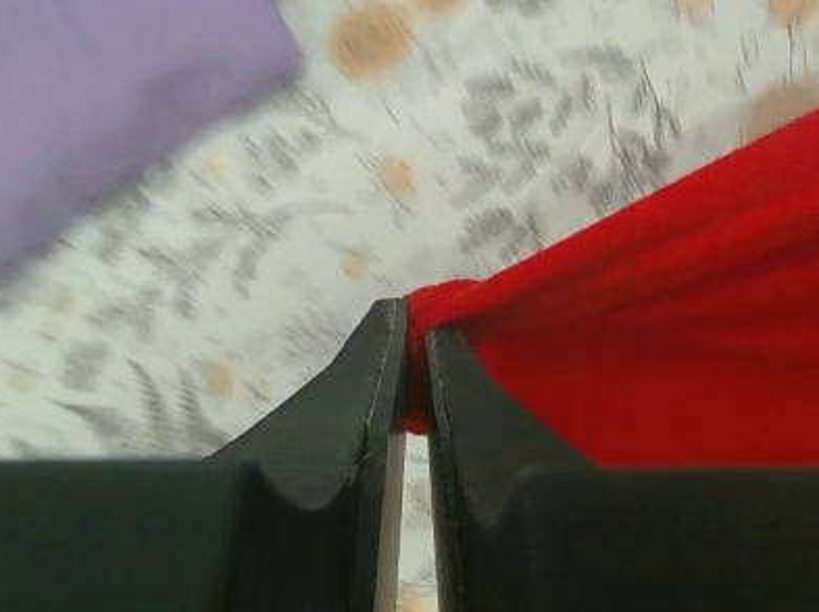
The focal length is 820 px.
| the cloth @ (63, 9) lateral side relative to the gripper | Left. |
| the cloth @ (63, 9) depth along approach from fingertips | 250 mm. |
